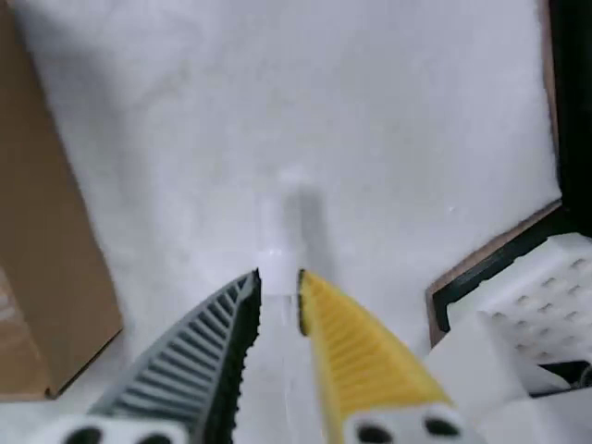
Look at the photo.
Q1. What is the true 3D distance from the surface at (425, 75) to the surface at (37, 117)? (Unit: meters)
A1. About 0.171 metres apart.

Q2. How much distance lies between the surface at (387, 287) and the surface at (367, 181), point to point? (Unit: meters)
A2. Roughly 0.052 metres.

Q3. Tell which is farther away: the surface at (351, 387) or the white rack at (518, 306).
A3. the white rack at (518, 306)

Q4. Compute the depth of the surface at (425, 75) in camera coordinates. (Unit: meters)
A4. Its depth is about 0.168 metres.

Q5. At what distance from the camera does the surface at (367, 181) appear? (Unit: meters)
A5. About 0.186 metres.

